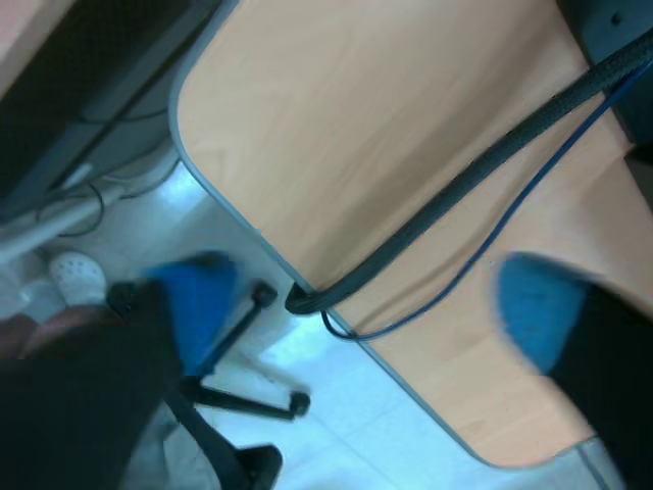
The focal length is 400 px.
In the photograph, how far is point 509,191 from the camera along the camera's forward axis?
280 mm

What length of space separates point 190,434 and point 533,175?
667 mm

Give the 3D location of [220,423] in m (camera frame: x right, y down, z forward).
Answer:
(-0.373, 0.585, 1.368)

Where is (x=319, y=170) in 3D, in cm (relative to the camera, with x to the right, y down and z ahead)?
(-0.7, -5.7, 27.8)

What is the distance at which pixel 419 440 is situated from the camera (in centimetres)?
140.5

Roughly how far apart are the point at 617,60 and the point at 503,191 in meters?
0.10

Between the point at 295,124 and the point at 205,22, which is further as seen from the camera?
the point at 205,22

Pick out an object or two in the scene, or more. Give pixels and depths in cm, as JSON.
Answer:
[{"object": "wooden desk", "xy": [337, 134], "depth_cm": 26.8}]

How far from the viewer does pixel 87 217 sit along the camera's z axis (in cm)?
105.4

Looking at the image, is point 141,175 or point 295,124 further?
point 141,175

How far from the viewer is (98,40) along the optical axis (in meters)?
0.36

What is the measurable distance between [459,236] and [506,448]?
234 millimetres

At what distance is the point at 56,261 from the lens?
1.04m

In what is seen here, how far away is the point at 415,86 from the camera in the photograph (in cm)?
25.5

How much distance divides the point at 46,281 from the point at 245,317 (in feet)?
1.74

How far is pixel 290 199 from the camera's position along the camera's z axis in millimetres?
287

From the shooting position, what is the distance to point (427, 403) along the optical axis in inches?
14.33

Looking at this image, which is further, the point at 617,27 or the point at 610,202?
the point at 610,202
